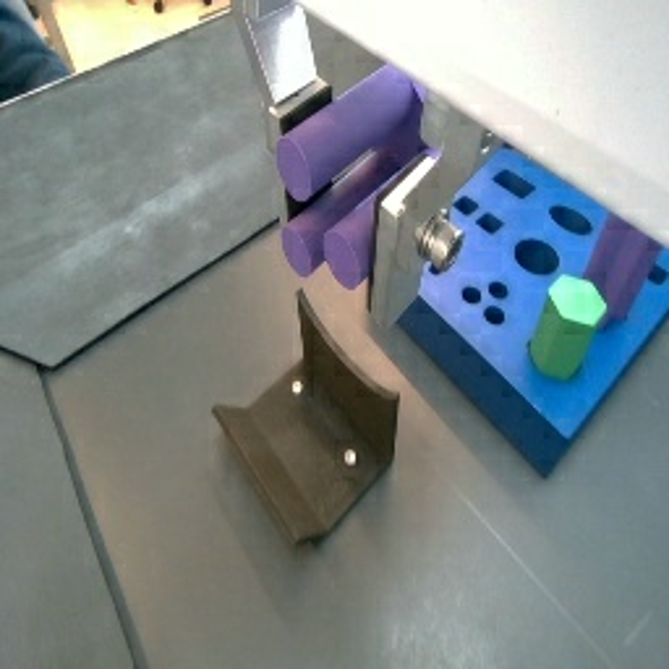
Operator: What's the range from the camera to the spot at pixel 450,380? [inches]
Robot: Approx. 15.7 inches.
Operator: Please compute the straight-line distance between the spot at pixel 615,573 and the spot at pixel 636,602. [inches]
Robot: Approx. 0.7 inches.
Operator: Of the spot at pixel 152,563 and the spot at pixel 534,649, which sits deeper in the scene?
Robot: The spot at pixel 152,563.
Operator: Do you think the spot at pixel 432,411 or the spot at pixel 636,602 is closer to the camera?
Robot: The spot at pixel 636,602.
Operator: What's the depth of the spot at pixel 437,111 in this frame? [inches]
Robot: Approx. 3.8 inches.
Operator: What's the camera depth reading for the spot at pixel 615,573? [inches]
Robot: Approx. 11.9 inches.
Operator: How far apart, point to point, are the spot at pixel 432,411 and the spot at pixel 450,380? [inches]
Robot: Approx. 1.4 inches.
